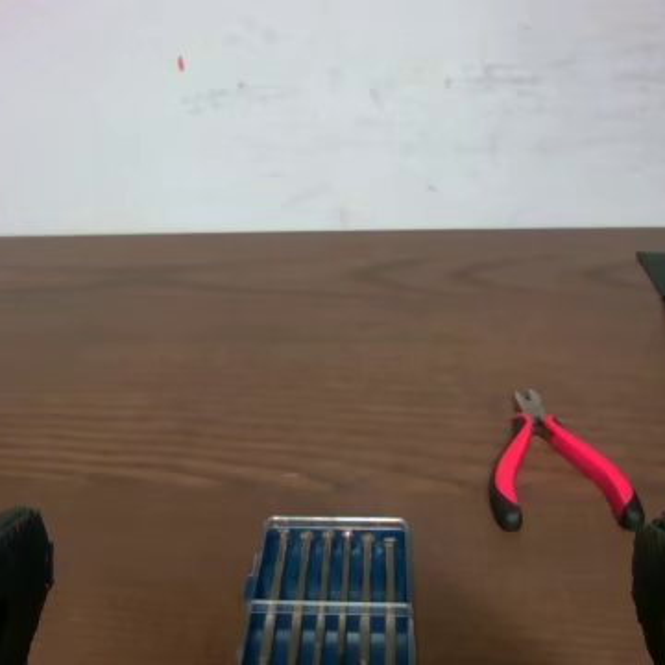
the depth at the handle at (501, 486), in mm? Roughly is fine.
304 mm
Test item: indicate whether the handle at (501, 486) is located left or right of the gripper.
Right
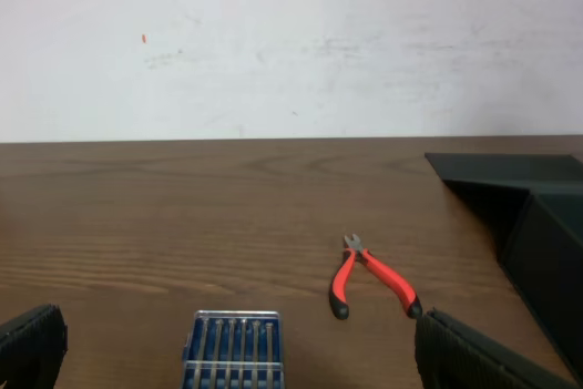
the depth at the handle at (336, 293), in mm? Roughly is fine.
303 mm
Test item: indicate whether the handle at (336, 293) is located left or right of the gripper.
Right
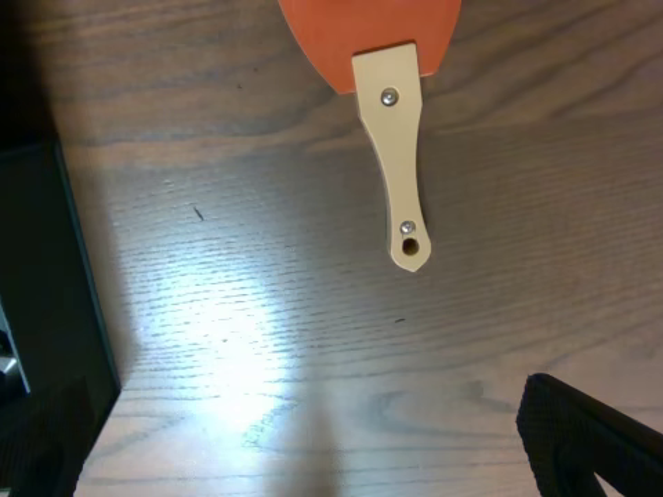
the depth at the handle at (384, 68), in mm? Roughly is fine.
232 mm
Test item: indicate whether the handle is located left or right of the gripper.
Right
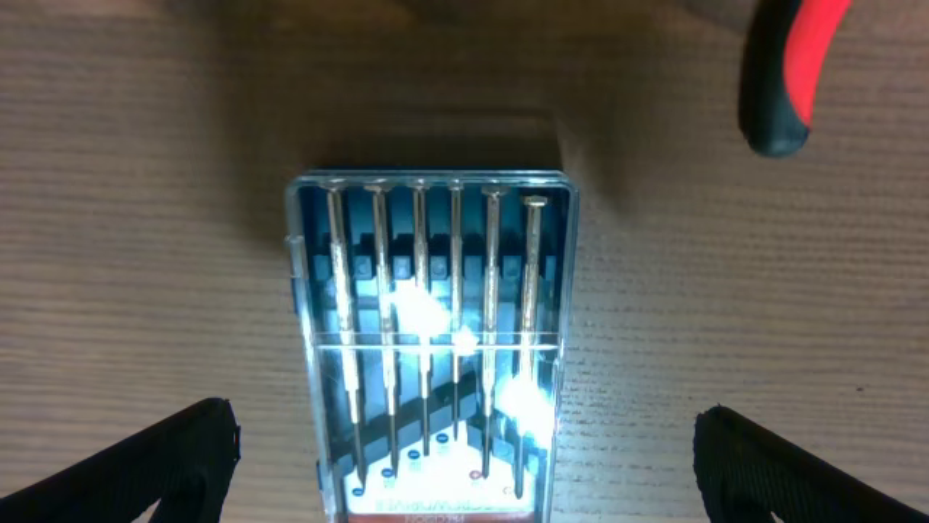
the depth at the handle at (794, 26), in mm? Roughly is fine.
104 mm
Test item: indicate whether the handle at (794, 26) is located left or right of the gripper.
Right
